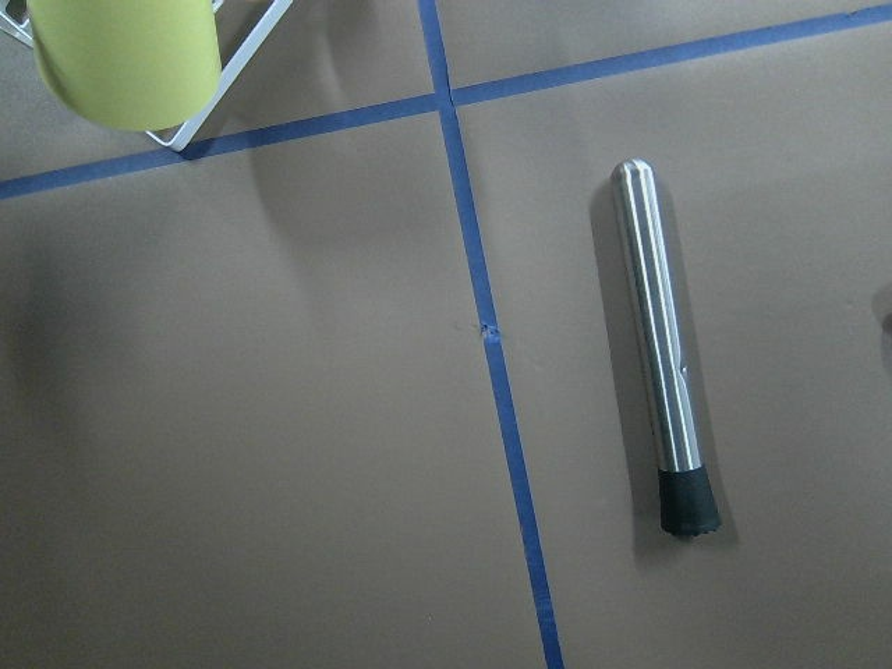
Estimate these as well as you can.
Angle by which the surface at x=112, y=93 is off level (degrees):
60°
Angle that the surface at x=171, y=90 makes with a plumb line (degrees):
18°
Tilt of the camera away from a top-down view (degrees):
2°
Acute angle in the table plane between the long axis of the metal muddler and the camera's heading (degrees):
8°
